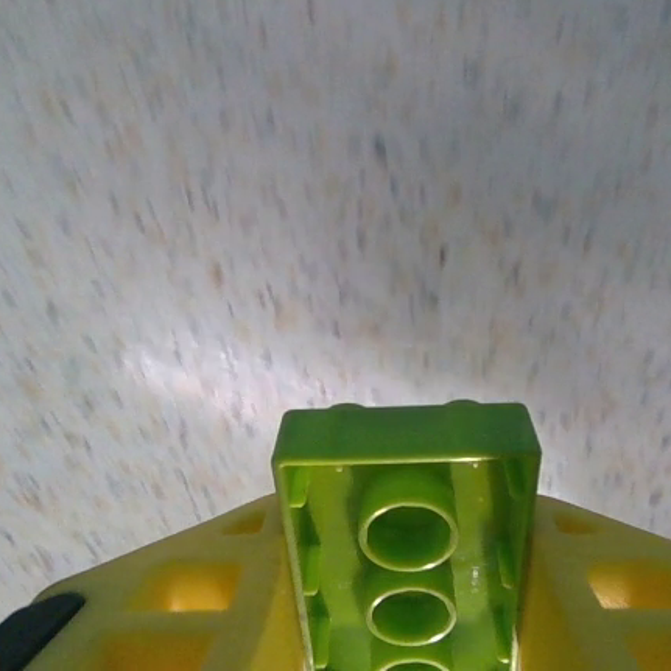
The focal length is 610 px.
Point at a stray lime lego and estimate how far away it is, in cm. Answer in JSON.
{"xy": [405, 547], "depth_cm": 8.2}
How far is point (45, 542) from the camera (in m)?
0.180
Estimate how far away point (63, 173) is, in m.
0.150
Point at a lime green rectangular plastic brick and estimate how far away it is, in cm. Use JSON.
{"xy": [408, 500], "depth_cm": 7.7}
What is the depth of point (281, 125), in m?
0.143
